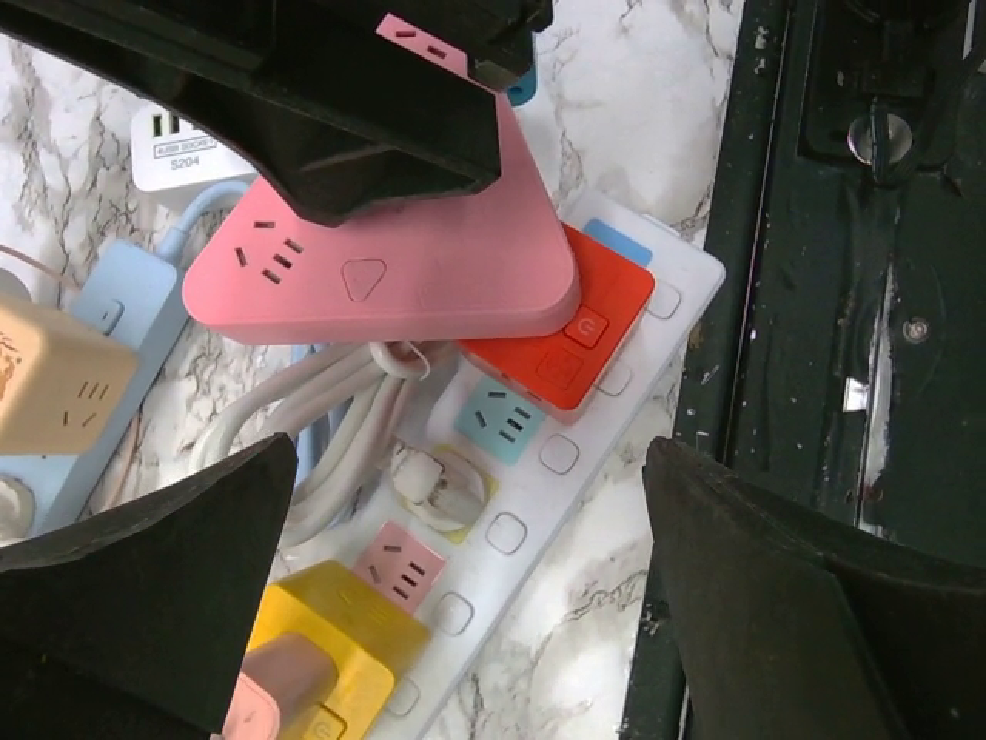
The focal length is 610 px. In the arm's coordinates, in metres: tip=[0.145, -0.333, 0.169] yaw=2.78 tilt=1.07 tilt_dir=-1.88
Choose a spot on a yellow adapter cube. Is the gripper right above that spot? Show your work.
Yellow adapter cube: at (375, 640)
Spot straight below the gripper: (509, 472)
Offset right in the picture ≈ -0.047 m
Offset up in the picture ≈ -0.063 m
Picture right, in the arm's axes = (cos(yaw), sin(yaw)) = (cos(2.78), sin(2.78)) = (-0.935, 0.354)
Picture up, in the arm's axes = (-sin(yaw), cos(yaw)) = (-0.354, -0.935)
Move = offset right × picture right + offset up × picture up = -0.047 × (-0.935, 0.354) + (-0.063) × (-0.354, -0.935) = (0.066, 0.042) m
Goal = tip + move = (0.145, -0.333) + (0.066, 0.042) = (0.211, -0.291) m
Distance to move = √(0.066² + 0.042²) = 0.078 m
Lined up (within 0.02 m)? 0.078 ≥ 0.02, so no
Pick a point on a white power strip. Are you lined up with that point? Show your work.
White power strip: at (543, 463)
Spot straight below the gripper: (509, 472)
Offset right in the picture ≈ 0.015 m
Offset up in the picture ≈ 0.003 m
Picture right, in the arm's axes = (cos(yaw), sin(yaw)) = (cos(2.78), sin(2.78)) = (-0.935, 0.354)
Picture up, in the arm's axes = (-sin(yaw), cos(yaw)) = (-0.354, -0.935)
Move = offset right × picture right + offset up × picture up = 0.015 × (-0.935, 0.354) + 0.003 × (-0.354, -0.935) = (-0.015, 0.003) m
Goal = tip + move = (0.145, -0.333) + (-0.015, 0.003) = (0.130, -0.330) m
Distance to move = √((-0.015)² + 0.003²) = 0.015 m
Lined up (within 0.02 m)? 0.015 < 0.02, so yes
